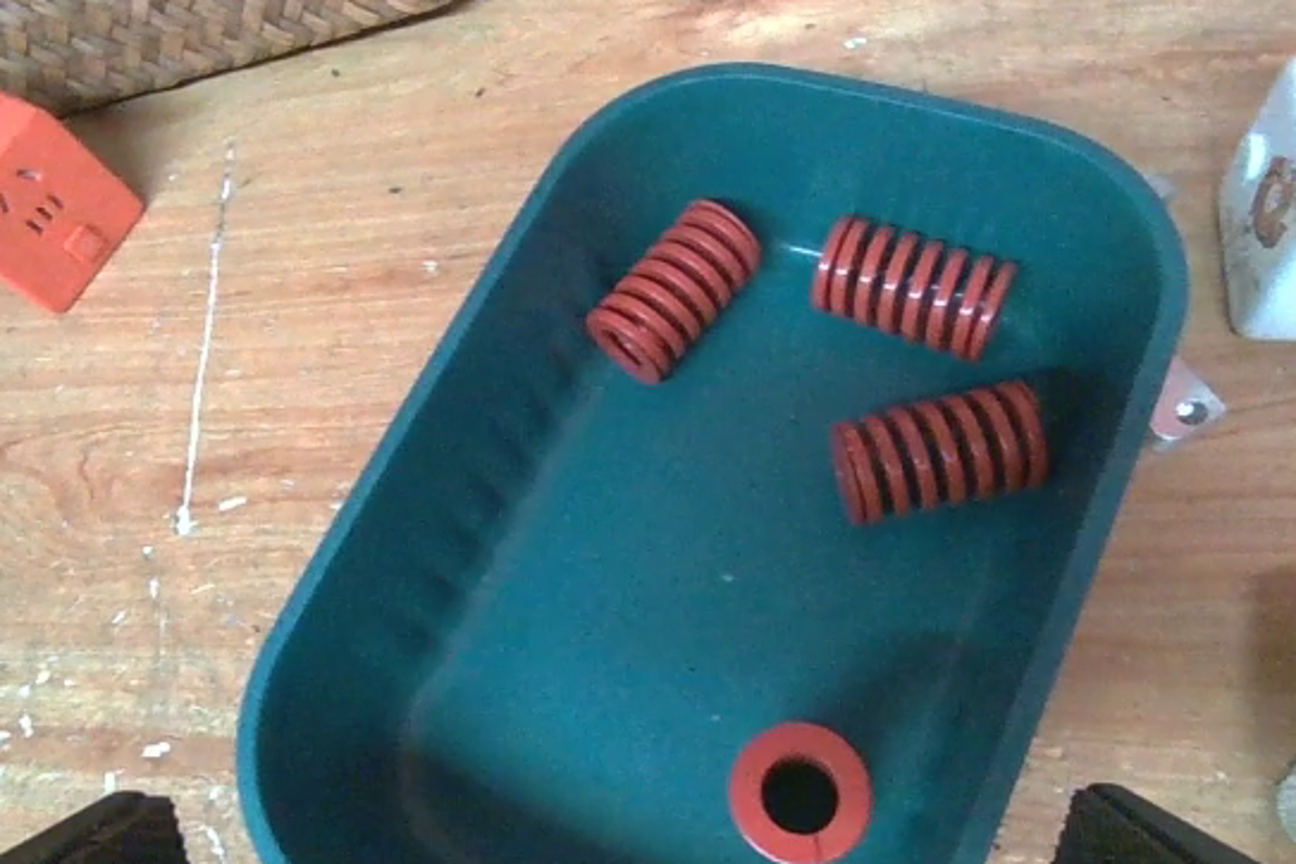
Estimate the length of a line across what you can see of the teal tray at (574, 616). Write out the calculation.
Real size ≈ 16.3 cm
Edge pixels: (380, 445), (1046, 701)
Size in pixels = √((1046 - 380)² + (701 - 445)²) = 714 px
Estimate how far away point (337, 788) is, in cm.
24.0
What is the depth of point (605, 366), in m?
0.300
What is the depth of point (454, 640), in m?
0.276
